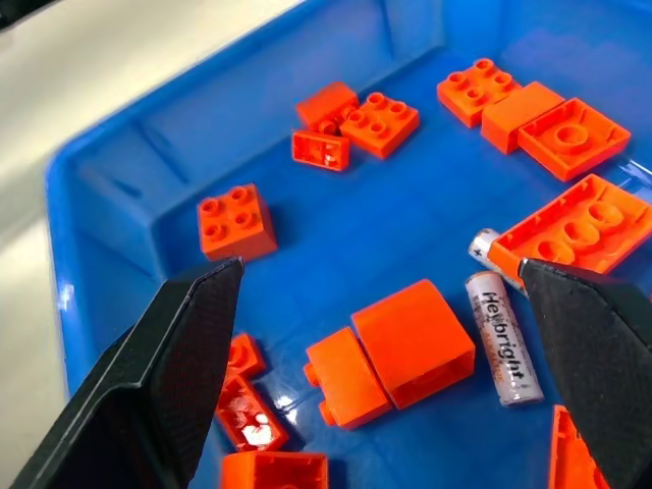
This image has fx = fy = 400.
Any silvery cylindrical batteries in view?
Yes
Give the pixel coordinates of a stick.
No stick in view
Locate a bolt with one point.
No bolt in this image
